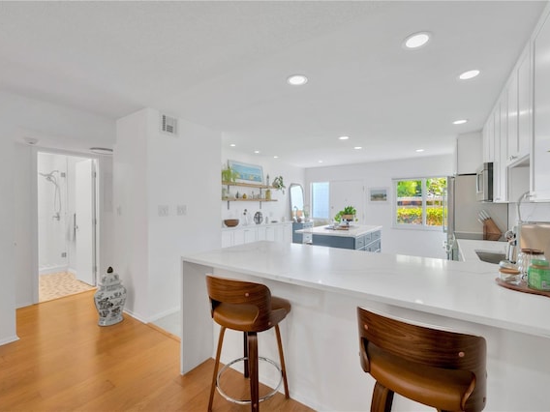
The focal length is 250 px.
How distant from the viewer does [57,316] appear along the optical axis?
289cm

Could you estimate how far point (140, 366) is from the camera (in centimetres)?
204

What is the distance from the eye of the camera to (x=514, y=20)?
57.1 inches

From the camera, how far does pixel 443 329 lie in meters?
0.79

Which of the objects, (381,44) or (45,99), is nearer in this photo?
(381,44)

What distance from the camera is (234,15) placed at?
1.40m

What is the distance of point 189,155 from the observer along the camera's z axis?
3.27m

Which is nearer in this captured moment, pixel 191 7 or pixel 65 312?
pixel 191 7

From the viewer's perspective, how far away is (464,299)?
40.3 inches

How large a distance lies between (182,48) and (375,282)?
6.21 ft

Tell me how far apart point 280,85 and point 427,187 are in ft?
16.5

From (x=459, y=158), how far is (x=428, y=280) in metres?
3.47

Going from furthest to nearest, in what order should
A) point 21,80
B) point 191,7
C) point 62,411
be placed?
point 21,80, point 62,411, point 191,7

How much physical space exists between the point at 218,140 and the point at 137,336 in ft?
8.59

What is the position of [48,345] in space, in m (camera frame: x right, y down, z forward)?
(-2.09, 1.29, 2.31)

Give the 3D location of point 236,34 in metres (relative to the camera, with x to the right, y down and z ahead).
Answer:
(-0.24, -1.07, 1.55)

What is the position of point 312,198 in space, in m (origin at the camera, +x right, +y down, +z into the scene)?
(1.14, -0.22, 7.68)

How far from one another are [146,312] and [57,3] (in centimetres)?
273

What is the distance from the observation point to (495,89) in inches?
90.8

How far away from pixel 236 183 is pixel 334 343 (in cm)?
402

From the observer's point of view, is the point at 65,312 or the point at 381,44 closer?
the point at 381,44

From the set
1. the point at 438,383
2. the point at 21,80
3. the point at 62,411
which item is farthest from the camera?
the point at 21,80

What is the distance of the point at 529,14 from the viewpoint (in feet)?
4.58
